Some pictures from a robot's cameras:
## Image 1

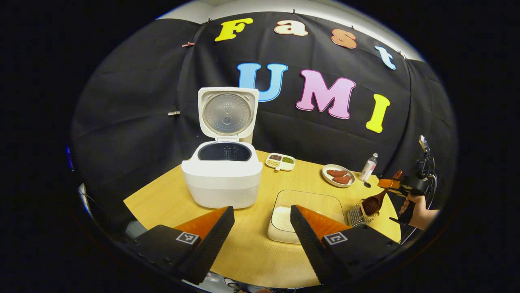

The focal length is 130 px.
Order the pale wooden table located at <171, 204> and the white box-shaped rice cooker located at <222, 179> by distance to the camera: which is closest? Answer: white box-shaped rice cooker
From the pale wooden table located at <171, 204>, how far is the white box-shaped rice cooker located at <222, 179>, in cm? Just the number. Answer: 29.0
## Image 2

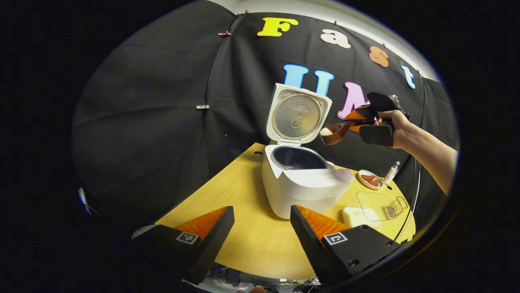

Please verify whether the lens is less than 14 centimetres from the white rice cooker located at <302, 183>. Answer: no
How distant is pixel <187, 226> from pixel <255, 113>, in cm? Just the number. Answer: 84.4
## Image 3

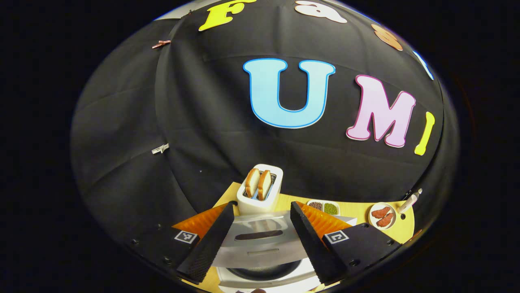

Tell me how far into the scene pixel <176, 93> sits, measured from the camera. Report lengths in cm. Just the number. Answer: 49.0
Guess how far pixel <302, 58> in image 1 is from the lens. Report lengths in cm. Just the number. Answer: 58.6
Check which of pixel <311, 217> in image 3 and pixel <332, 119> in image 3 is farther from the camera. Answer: pixel <332, 119> in image 3
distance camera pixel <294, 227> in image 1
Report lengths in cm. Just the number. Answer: 11.4
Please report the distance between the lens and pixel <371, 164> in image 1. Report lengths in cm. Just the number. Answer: 53.7
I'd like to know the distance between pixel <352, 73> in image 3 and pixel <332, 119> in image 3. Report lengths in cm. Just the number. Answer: 22.9
